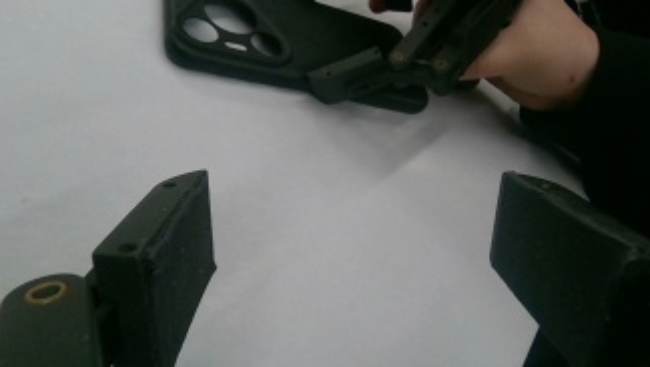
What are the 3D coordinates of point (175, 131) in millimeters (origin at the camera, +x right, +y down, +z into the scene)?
(-66, -23, 189)

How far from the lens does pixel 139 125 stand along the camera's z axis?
0.598 feet

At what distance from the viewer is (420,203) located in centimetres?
24.1

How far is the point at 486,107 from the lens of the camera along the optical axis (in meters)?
0.34

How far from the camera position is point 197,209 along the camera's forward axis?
0.09 meters

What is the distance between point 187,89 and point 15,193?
8.9 cm

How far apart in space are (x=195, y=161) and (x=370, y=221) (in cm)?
8.8

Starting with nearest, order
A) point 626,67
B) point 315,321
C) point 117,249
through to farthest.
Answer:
point 117,249, point 315,321, point 626,67

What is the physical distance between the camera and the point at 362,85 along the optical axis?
0.24 meters

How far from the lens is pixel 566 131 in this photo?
316 millimetres

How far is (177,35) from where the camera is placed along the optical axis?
207mm

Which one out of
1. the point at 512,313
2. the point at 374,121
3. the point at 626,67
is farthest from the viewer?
the point at 626,67

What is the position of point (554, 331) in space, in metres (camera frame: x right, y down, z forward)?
(0.046, 0.030, 0.088)

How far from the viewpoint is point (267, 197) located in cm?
19.4

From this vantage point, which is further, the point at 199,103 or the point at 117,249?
the point at 199,103

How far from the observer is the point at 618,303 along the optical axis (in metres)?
0.07

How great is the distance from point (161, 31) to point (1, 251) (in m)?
0.13

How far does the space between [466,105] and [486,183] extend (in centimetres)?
7.0

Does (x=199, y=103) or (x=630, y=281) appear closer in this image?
(x=630, y=281)

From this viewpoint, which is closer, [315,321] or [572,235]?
[572,235]

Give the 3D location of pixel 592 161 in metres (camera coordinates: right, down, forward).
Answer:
(0.196, -0.016, 0.325)

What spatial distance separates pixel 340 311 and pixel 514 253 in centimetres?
9.5

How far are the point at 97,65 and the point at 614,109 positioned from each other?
31.2cm
